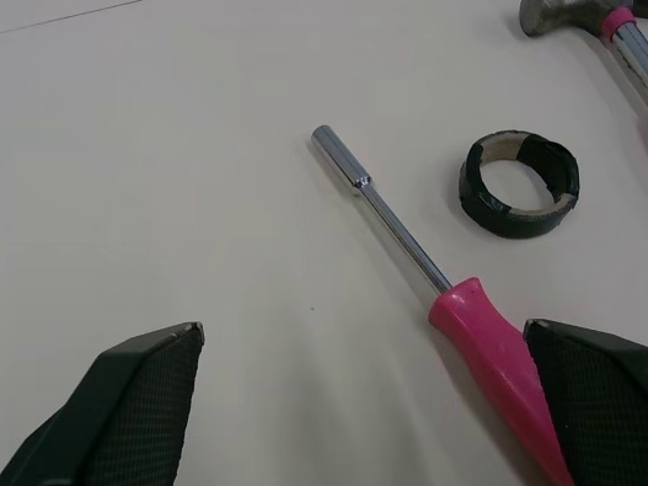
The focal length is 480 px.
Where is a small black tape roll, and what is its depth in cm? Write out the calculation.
Pixel: (533, 150)
Endpoints: (460, 177), (578, 192)
Size in pixels = √((578 - 460)² + (192 - 177)²) = 119 px
Real size ≈ 4.3 cm
Distance from the camera = focal length × real size / size in pixels = 480 × 4.3 / 119 = 17.3 cm
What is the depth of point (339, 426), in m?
0.16
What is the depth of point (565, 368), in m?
0.09
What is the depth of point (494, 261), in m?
0.18
